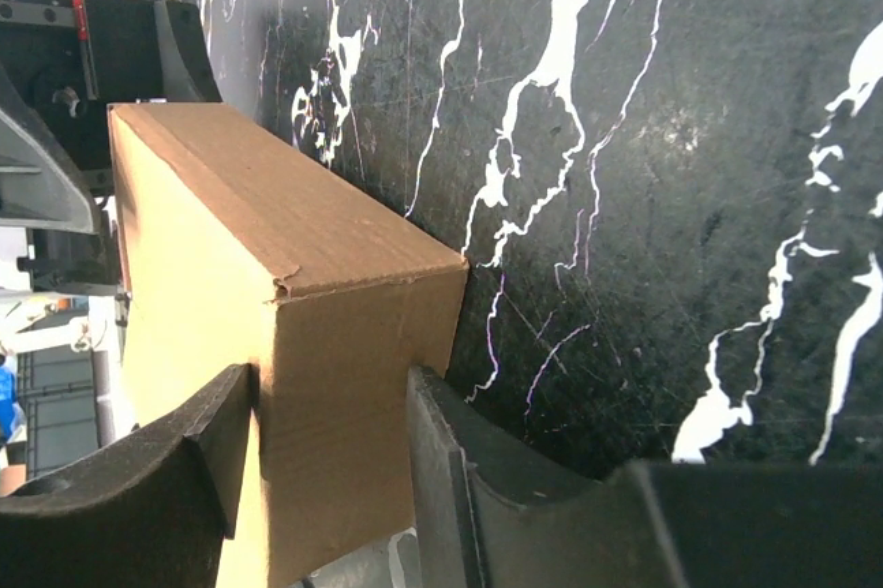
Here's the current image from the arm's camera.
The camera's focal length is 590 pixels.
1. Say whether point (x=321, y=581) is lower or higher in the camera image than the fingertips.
lower
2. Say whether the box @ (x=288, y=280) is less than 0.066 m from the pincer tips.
yes
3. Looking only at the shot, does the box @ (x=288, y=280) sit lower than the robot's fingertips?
no
